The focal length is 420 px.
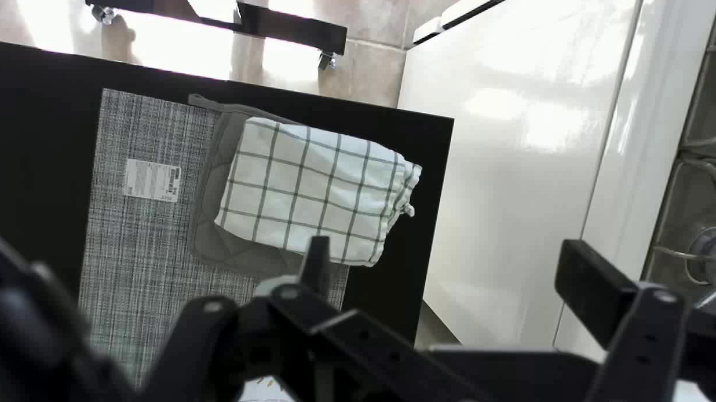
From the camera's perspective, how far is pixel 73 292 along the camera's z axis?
526mm

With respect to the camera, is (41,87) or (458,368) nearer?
(458,368)

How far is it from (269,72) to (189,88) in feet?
2.568

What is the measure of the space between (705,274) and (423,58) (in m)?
0.913

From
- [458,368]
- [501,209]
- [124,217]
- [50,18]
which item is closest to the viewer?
[458,368]

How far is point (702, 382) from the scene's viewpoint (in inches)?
4.48

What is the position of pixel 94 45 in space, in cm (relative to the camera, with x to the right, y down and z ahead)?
(-70.7, -41.7, 115.4)

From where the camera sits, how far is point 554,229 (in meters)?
0.559

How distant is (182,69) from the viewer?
1202 millimetres

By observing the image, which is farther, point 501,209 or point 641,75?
point 501,209

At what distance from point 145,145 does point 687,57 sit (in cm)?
62.3

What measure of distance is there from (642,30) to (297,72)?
96.1 cm

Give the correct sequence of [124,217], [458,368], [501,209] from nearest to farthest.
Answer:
[458,368] < [124,217] < [501,209]

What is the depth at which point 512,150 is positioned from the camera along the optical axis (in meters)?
0.689

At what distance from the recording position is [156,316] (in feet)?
1.813

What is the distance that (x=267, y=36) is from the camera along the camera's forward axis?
114.2cm

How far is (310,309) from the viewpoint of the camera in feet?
0.350

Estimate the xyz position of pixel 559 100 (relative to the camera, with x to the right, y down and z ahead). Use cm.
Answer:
(28.1, -14.1, 59.3)

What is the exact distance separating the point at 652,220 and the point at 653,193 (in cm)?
3.2

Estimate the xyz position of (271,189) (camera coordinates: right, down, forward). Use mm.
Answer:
(-106, -14, 521)

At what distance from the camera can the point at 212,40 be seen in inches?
47.41

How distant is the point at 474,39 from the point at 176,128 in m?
0.661

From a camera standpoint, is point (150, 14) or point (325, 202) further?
point (150, 14)
